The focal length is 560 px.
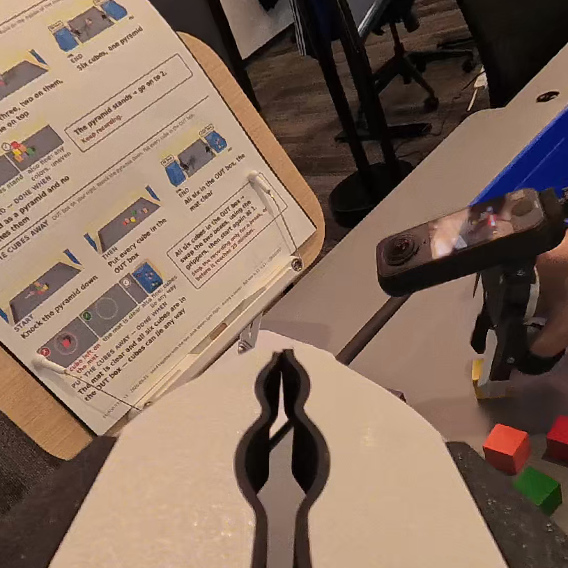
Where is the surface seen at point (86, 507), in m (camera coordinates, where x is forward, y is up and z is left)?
(0.077, -0.033, 0.029)

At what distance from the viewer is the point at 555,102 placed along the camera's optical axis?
910mm

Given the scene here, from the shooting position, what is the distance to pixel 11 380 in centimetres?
41.2

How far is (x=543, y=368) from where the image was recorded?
1.369 ft

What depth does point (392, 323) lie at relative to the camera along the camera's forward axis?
62.9 centimetres

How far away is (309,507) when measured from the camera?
3.10 inches

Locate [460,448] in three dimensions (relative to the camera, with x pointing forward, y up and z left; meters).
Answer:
(0.091, -0.028, -0.030)

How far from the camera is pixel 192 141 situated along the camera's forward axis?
0.520 meters

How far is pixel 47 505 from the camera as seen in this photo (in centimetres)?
7.7

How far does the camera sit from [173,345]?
18.64 inches

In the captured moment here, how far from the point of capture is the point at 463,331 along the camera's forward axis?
1.883 ft
